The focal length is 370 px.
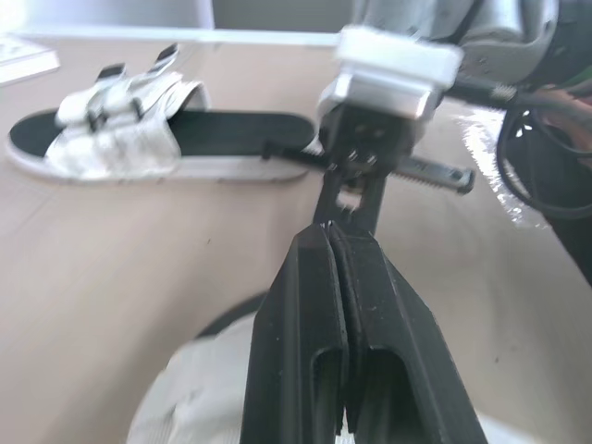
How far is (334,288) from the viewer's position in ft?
0.212

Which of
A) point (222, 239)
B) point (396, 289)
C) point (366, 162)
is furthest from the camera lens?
point (222, 239)

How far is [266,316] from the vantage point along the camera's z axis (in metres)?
0.064

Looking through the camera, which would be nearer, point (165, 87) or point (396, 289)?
point (396, 289)

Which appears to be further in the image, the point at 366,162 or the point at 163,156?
the point at 163,156

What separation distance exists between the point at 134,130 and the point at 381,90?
21.9cm

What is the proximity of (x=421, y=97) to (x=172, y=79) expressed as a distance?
24.3 cm

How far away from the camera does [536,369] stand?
19.6 centimetres

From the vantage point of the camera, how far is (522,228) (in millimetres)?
289

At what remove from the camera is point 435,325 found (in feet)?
0.205

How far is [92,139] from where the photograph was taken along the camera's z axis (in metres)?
0.302

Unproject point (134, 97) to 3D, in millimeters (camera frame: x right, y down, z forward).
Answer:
(-133, -100, 294)

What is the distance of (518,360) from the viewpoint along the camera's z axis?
20.0 cm

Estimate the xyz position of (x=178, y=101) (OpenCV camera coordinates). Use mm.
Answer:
(-103, -103, 315)

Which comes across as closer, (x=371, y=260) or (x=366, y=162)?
(x=371, y=260)

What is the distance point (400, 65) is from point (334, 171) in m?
0.073

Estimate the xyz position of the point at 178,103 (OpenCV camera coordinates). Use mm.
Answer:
(-103, -101, 313)

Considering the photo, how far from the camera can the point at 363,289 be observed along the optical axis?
64 mm

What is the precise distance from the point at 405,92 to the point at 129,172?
25.4 centimetres

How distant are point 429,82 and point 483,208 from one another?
186 millimetres

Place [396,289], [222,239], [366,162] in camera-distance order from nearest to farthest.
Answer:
[396,289] < [366,162] < [222,239]

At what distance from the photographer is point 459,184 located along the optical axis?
0.196m
